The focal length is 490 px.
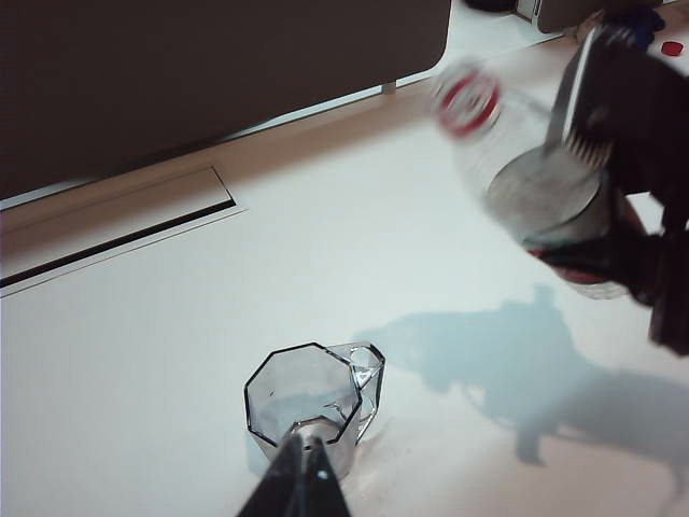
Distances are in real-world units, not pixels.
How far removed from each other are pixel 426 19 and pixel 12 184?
1.977 feet

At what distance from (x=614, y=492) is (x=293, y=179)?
49.1cm

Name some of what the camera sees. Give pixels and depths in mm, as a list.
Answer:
- mug (307,393): 392 mm

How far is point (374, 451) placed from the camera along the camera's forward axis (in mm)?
407

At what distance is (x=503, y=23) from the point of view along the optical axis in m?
0.981

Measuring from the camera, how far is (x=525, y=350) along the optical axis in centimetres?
47.0

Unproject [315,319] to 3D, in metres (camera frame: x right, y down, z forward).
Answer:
(-0.039, 0.061, 0.500)

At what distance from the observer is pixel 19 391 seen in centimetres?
45.3

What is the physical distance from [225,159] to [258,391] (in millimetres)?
430

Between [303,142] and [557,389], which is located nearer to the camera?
[557,389]

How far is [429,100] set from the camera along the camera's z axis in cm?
78.7

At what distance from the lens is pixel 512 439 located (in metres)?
0.412

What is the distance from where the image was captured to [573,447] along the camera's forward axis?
1.333ft

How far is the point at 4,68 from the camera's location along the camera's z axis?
0.506m

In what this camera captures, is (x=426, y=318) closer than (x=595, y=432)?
No

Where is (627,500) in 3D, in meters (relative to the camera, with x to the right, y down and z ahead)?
(0.211, 0.186, 0.378)

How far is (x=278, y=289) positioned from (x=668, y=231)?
1.219ft
